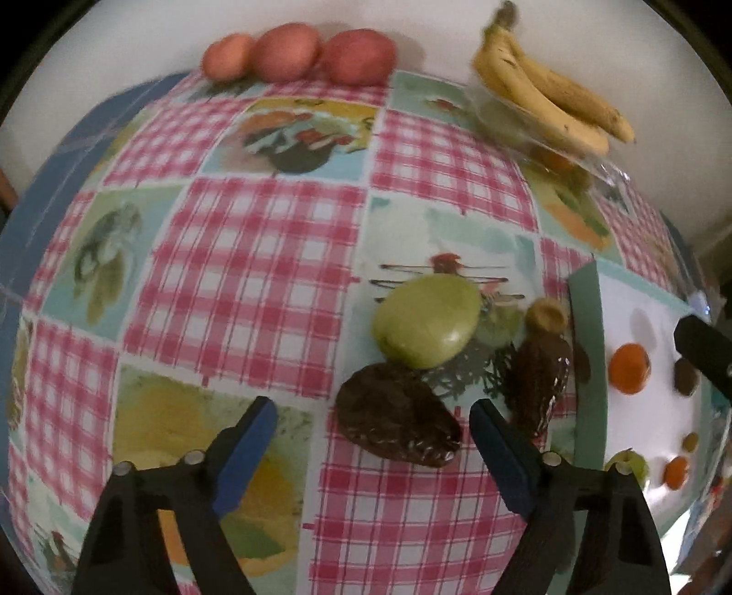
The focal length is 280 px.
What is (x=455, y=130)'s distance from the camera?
0.20m

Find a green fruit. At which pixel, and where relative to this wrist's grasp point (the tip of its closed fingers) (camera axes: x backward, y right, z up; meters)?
(426,321), offset (0.024, 0.021, 0.035)

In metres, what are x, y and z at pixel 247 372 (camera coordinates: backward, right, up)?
(-0.121, -0.057, -0.024)

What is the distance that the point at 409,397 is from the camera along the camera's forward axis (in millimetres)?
100

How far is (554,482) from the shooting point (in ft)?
0.19

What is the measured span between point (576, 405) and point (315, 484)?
158mm

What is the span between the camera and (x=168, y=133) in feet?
0.53

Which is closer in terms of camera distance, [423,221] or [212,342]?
[212,342]

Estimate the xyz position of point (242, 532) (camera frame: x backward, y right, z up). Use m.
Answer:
(-0.095, -0.061, -0.100)

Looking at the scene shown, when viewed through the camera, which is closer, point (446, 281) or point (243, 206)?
point (446, 281)

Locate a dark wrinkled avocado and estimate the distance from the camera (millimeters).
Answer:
[398,421], 96 millimeters

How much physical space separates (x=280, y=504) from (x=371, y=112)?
28.1 centimetres

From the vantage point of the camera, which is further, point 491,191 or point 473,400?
point 491,191

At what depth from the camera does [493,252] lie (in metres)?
0.16

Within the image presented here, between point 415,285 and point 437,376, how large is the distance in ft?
0.16

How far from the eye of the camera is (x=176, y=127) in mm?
165

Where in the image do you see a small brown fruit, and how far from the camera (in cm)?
[547,316], 13.3 cm

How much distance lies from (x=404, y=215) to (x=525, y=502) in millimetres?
153

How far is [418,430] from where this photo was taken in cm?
9.9

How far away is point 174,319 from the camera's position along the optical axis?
0.399 ft
